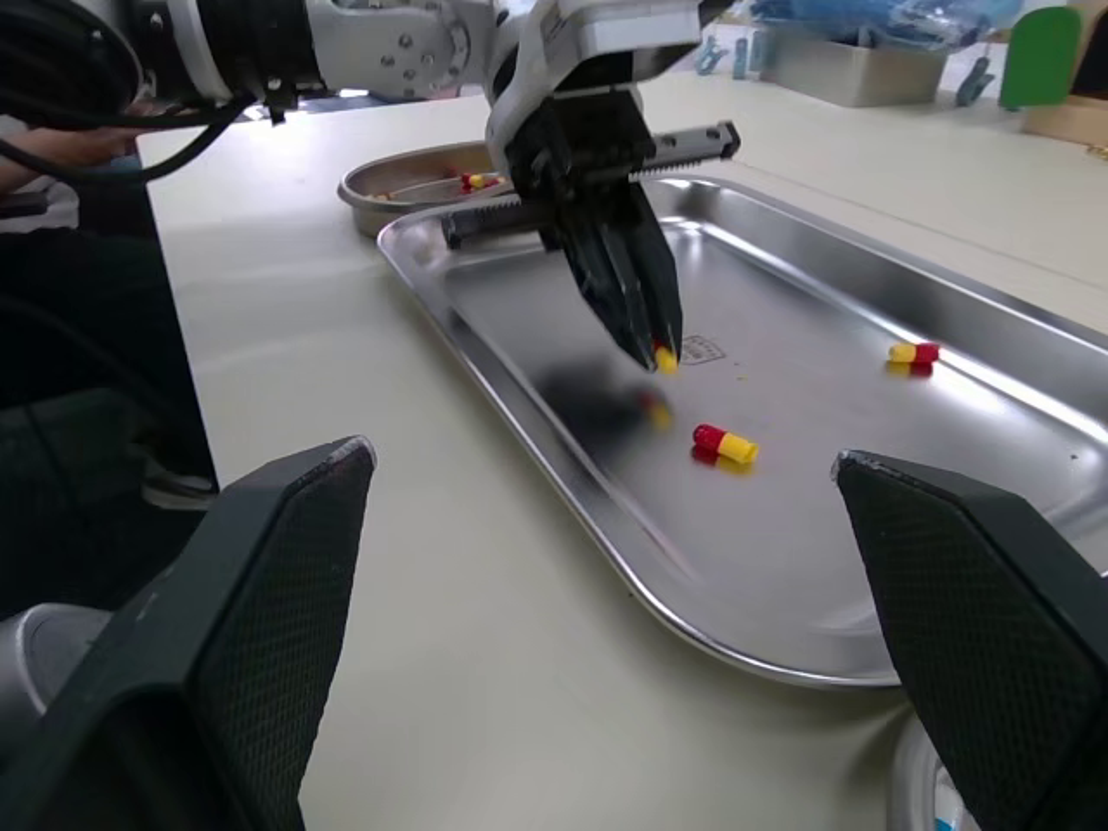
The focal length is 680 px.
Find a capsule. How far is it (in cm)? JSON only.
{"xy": [710, 437], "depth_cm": 23.3}
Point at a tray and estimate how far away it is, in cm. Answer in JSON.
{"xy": [740, 554], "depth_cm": 19.5}
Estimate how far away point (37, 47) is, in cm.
26.1
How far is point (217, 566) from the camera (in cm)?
6.3
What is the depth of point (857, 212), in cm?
42.1
